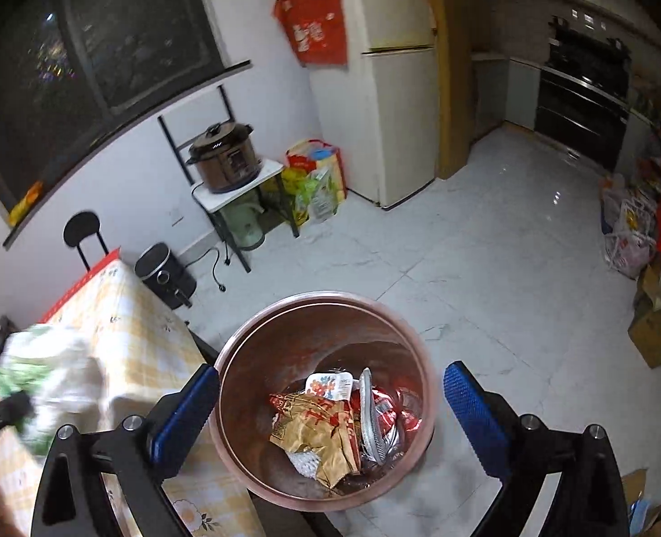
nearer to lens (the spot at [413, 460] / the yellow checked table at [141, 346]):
The spot at [413, 460].
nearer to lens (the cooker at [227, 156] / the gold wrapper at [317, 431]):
The gold wrapper.
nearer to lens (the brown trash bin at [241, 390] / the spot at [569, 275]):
The brown trash bin at [241, 390].
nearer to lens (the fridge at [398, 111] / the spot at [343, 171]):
The fridge at [398, 111].
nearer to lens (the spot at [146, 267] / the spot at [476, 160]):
The spot at [146, 267].
